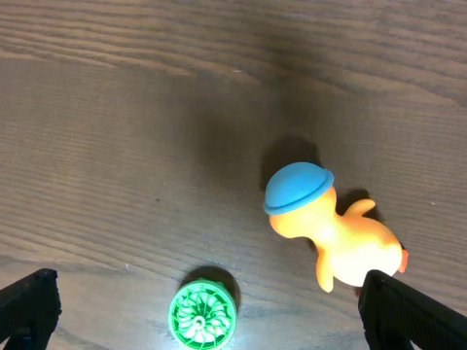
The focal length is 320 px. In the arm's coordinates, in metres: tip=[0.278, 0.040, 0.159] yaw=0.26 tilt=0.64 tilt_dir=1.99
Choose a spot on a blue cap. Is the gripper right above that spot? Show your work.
Blue cap: at (301, 181)
Going straight down, the gripper lands at: (226, 251)
Error right in the image ~ 0.053 m
Error up in the image ~ 0.050 m
Image right, in the arm's axes = (cos(yaw), sin(yaw)) = (cos(0.26), sin(0.26)) = (0.966, 0.257)
Image up, in the arm's axes = (-sin(yaw), cos(yaw)) = (-0.257, 0.966)
Move = error right * image right + error up * image up = 0.053 * (0.966, 0.257) + 0.050 * (-0.257, 0.966) = (0.038, 0.062) m
New position = tip + move = (0.278, 0.040) + (0.038, 0.062) = (0.316, 0.102) m
Length of the move = sqrt(0.038**2 + 0.062**2) = 0.073 m
Lined up (within 0.02 m)? 0.073 >= 0.02, so no
